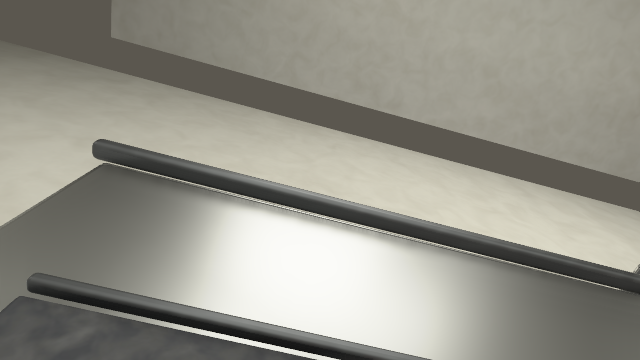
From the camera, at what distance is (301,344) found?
0.561 meters

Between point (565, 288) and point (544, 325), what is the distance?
0.262 meters

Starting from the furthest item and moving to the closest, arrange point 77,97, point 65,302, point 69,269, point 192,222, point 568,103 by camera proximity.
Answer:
1. point 568,103
2. point 77,97
3. point 192,222
4. point 69,269
5. point 65,302

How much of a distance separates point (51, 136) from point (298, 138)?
2.412 meters

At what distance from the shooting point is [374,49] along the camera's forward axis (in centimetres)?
672.7

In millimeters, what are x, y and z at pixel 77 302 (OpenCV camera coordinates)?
(-371, 188, 541)

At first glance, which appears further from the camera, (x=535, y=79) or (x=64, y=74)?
(x=535, y=79)

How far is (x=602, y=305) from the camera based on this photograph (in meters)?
1.021

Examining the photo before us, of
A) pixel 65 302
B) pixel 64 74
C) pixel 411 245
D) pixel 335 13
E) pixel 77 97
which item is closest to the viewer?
pixel 65 302

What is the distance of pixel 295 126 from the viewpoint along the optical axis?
4.733m

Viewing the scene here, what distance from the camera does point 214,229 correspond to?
0.865 meters

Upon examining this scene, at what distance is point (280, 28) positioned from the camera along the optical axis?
21.758 ft

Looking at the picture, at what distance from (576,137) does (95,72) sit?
8649mm

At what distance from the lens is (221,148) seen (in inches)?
135.68

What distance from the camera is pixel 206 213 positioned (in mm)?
916

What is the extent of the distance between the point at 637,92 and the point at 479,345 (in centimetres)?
872.5

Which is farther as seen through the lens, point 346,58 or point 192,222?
point 346,58

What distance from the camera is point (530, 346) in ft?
2.575

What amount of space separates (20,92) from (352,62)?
5.119 metres

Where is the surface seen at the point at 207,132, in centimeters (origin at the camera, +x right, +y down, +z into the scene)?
(-118.5, -50.0, 372.3)

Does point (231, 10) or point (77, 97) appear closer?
point (77, 97)

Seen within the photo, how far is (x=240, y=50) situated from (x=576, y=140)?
7.066m

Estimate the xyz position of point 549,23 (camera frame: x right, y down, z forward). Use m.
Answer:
(4.184, -2.853, 6.443)
